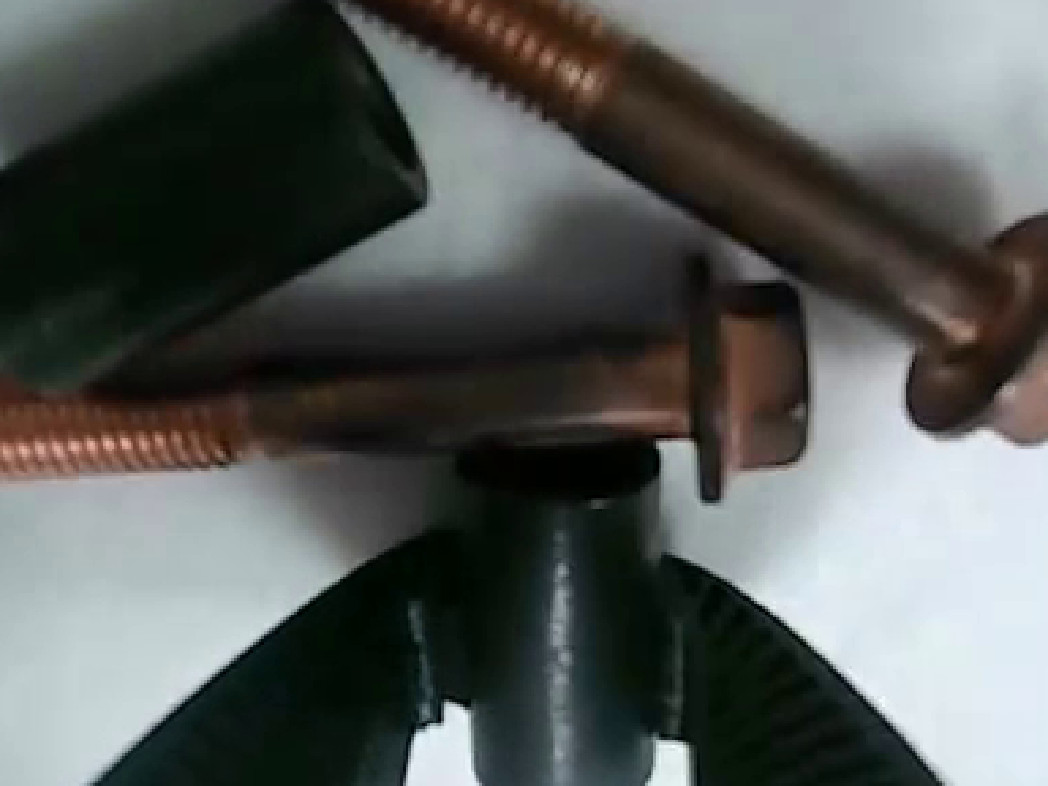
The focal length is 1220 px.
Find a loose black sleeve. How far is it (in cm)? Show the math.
Position in the image: (181, 191)
Edges: (116, 103), (233, 312)
Size in the image = √((233 − 116)² + (312 − 103)²) = 240 px
Physical size ≈ 1.7 cm
Depth = focal length × physical size ÷ size in the image = 1220 × 1.7 ÷ 240 = 8.6 cm
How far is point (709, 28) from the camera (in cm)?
9.4
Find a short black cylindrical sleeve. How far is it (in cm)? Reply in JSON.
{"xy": [564, 664], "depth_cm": 10.4}
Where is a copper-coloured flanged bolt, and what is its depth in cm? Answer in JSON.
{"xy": [398, 403], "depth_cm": 10.3}
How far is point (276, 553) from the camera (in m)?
0.11
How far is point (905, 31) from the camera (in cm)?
9.3
